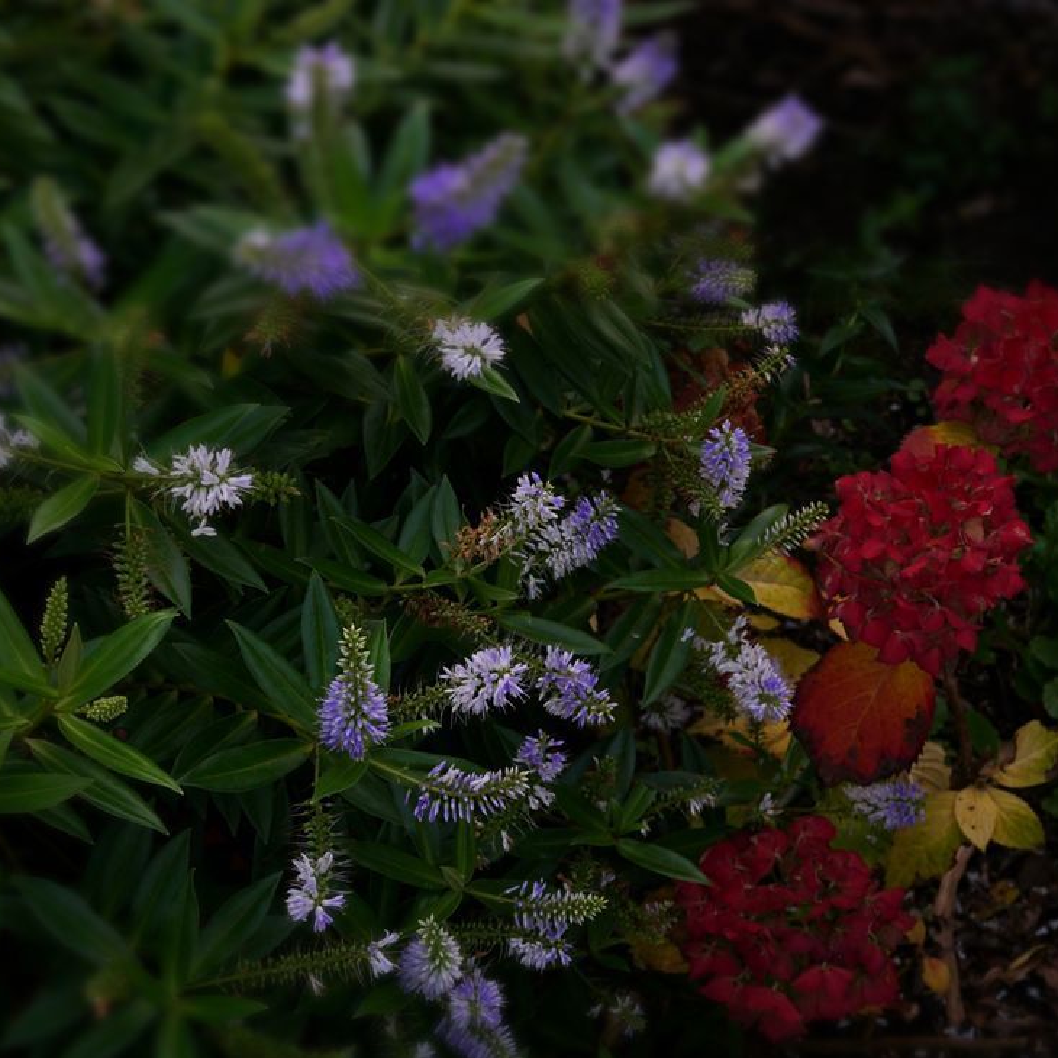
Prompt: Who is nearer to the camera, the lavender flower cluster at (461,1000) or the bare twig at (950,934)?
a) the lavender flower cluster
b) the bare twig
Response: a

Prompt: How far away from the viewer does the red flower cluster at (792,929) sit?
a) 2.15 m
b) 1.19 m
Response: b

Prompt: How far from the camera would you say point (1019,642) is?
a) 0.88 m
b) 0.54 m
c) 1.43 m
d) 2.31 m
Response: c

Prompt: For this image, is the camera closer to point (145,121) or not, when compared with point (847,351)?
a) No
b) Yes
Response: a

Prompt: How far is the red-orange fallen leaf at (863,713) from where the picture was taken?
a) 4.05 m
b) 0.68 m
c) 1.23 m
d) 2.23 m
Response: c

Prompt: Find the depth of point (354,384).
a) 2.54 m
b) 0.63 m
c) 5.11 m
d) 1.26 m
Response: d

